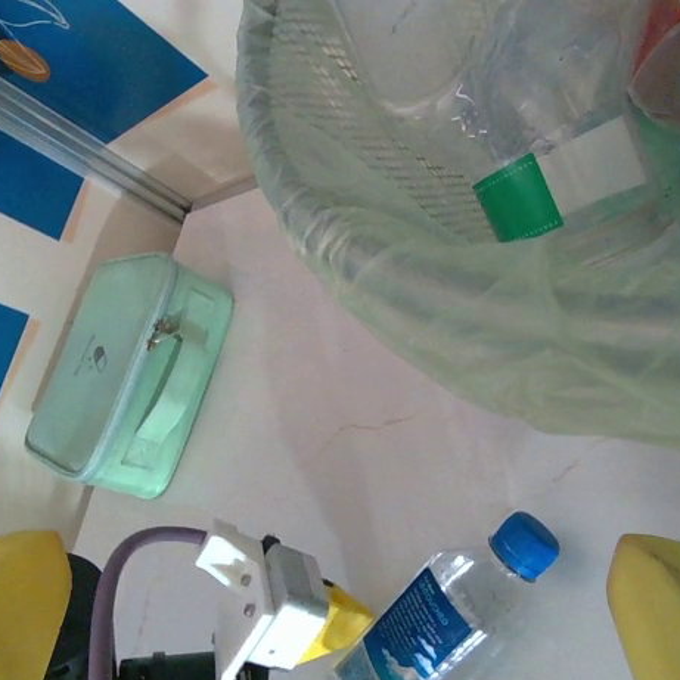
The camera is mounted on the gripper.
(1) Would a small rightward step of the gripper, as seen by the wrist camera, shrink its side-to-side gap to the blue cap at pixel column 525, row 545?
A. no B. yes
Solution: B
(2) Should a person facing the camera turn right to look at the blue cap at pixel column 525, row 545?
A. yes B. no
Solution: B
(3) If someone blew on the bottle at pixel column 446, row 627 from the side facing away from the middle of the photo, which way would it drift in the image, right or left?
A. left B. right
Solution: A
